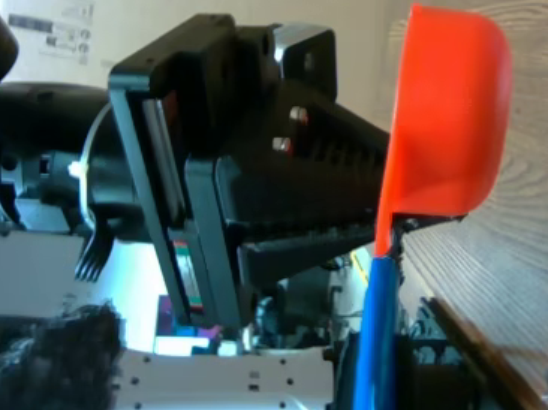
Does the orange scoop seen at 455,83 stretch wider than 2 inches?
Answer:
No
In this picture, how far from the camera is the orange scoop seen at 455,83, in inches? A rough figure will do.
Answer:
5 inches
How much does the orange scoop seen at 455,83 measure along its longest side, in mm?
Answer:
55 millimetres
